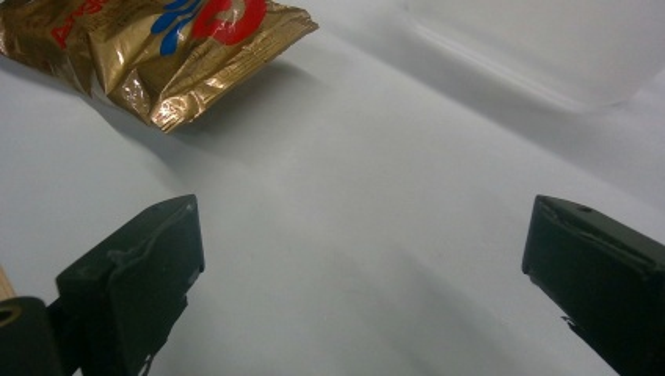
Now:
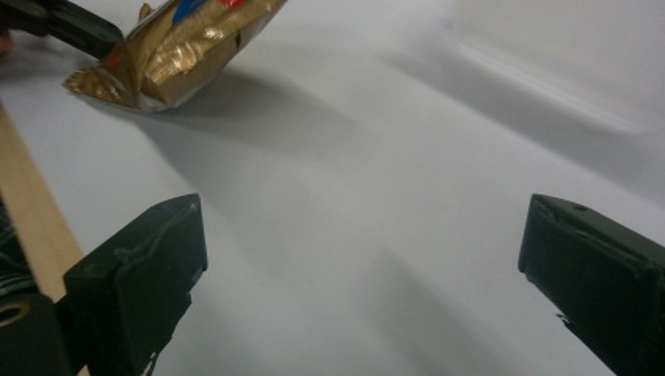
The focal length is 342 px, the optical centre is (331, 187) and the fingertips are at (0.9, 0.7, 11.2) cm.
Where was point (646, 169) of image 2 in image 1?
[593, 147]
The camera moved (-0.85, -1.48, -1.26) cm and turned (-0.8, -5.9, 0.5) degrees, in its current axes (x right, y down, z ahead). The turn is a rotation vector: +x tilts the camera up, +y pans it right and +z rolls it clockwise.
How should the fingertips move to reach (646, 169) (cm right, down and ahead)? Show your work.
In image 1: (593, 147)
Lens distortion: small
With the camera's turn undone = (593, 147) rotated by (0.8, 5.9, -0.5) degrees = (654, 136)
Shift in y = 136 - 169 = -33 px
Pixels from centre = 136 - 187 = -51 px
Depth = (focal length * move down - pixels from centre * move ahead) / shift = (342 * (-1.48) - (-51) * (-1.26)) / (-33) = (-506.16 - 64.26) / (-33) = -570.42 / (-33) = 17.3 cm
Right of the camera: about 16.1 cm
Down from the camera: about -0.9 cm
Offset = (right, down, depth) - fingertips = (16.1, -0.9, 17.3) - (0.9, 0.7, 11.2) = (15.2, -1.6, 6.1) cm
Is that point where the fingertips would close? no
